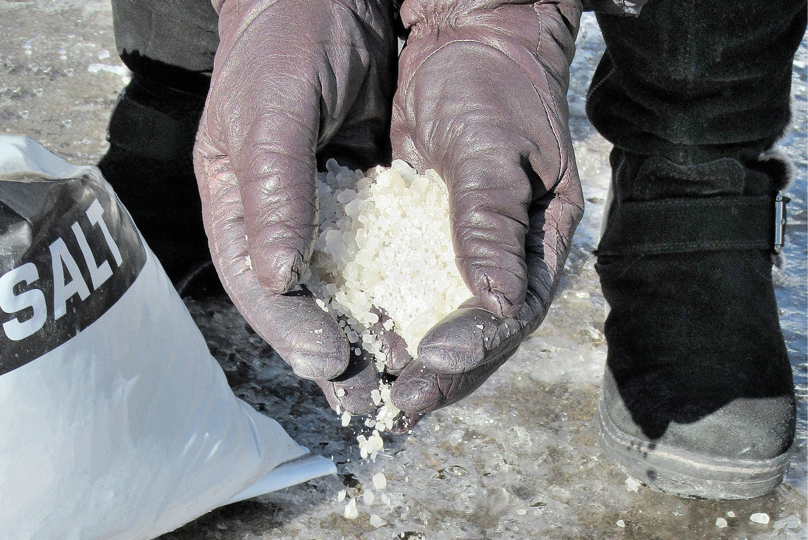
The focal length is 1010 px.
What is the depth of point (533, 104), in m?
0.494
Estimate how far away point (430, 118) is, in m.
0.509
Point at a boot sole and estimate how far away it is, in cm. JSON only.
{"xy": [688, 467], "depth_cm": 59.5}
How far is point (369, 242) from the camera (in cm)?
50.8
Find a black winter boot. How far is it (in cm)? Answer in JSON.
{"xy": [695, 328], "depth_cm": 61.9}
